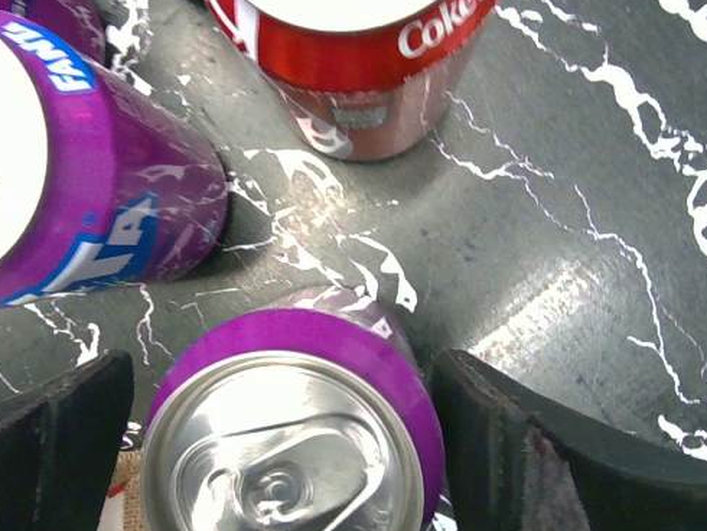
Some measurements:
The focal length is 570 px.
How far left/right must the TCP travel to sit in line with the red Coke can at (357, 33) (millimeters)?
To line the gripper up with the red Coke can at (357, 33), it needs to move 16 mm to the right.

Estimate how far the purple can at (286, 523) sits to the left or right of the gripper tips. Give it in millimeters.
To be in line with the purple can at (286, 523), the fingertips should slide 2 mm to the right.

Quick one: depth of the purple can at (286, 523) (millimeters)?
The estimated depth of the purple can at (286, 523) from the camera is 102 mm.

